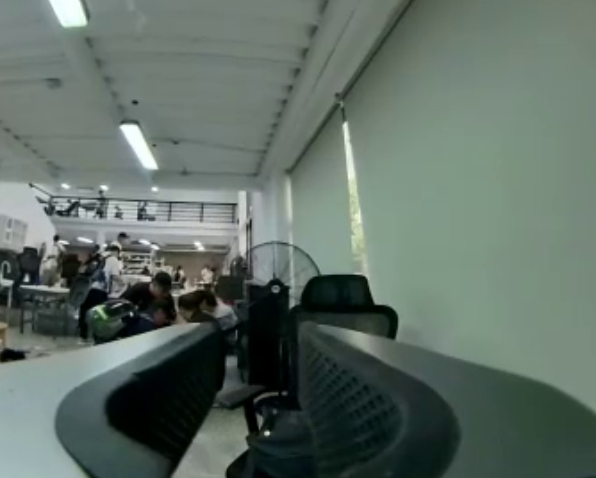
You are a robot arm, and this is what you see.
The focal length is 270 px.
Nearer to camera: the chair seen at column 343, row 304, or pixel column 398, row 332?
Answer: It's the chair seen at column 343, row 304.
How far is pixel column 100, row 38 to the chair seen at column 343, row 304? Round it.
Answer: 2.6 meters or so.
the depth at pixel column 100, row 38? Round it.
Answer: About 1.4 meters.
